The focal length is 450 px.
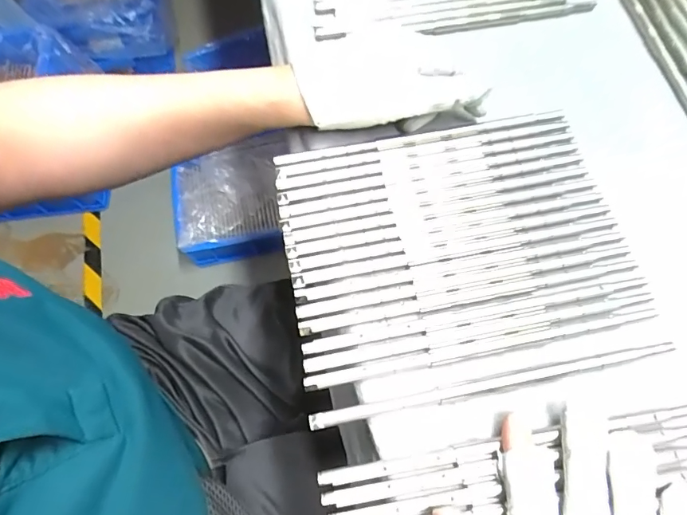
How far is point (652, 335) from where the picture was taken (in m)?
0.264

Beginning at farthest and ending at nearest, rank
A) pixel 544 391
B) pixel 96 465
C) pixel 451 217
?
pixel 451 217
pixel 544 391
pixel 96 465

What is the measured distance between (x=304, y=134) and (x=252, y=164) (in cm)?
73.1

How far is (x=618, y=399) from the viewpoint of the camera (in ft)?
0.819

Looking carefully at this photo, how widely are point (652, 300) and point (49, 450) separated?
0.324 meters

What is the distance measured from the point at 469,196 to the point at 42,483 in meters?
0.272

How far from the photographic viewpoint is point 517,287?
0.908 feet

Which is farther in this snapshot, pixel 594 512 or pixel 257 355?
pixel 257 355

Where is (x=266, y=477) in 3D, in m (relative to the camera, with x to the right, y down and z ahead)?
(-0.070, 0.202, 0.413)

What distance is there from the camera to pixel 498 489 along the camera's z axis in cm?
23.1

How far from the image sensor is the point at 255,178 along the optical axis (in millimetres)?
1002

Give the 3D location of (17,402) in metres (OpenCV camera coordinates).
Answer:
(-0.129, 0.057, 0.178)

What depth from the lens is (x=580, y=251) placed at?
287mm

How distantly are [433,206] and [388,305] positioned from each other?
0.077 m

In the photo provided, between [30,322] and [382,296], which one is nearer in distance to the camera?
[30,322]

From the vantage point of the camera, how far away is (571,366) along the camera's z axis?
10.18 inches

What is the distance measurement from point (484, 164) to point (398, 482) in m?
0.209

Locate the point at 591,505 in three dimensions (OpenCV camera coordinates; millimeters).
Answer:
(121, 120, 219)

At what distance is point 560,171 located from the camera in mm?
312

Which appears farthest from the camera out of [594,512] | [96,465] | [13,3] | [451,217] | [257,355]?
[13,3]

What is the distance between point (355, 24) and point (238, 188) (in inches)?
23.60

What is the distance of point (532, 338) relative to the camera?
0.871 ft
